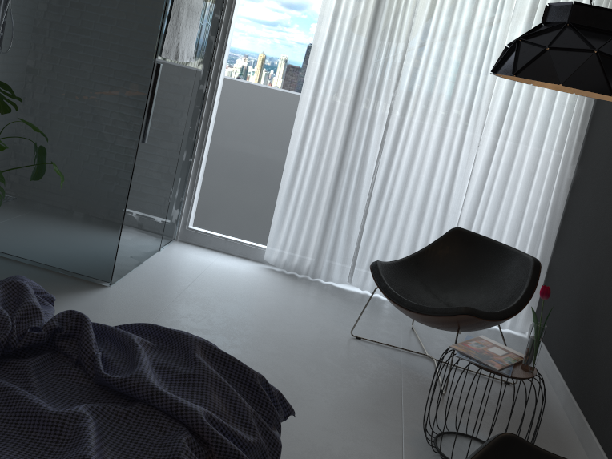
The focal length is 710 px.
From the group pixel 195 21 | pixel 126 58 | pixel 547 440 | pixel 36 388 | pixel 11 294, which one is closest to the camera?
pixel 36 388

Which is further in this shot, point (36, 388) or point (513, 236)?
point (513, 236)

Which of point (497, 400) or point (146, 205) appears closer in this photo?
point (497, 400)

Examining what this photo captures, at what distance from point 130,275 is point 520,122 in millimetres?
2632

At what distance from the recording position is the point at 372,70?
466 cm

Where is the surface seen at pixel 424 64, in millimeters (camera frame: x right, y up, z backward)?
(781, 1081, -4591)

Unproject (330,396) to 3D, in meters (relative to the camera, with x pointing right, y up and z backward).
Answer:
(0.11, -0.76, -3.33)

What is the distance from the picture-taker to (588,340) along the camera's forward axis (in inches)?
147

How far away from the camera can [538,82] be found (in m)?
3.05

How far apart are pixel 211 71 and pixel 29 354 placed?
324 cm

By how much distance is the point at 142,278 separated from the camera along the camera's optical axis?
13.8 ft

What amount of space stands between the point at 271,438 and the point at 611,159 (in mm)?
2871

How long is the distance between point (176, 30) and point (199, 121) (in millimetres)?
1107

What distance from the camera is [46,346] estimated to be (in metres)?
1.96

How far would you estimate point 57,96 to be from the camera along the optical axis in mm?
3785

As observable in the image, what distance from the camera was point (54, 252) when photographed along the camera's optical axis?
3.97 meters

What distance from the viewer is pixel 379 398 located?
3442 millimetres

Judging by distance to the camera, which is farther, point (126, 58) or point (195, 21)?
point (195, 21)

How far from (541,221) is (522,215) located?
0.13 metres

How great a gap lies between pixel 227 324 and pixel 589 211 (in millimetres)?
2164

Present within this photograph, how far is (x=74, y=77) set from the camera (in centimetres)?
375

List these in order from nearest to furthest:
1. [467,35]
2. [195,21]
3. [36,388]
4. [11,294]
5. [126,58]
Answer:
[36,388], [11,294], [126,58], [195,21], [467,35]

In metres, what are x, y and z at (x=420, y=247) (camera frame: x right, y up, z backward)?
(0.78, -0.12, -4.87)
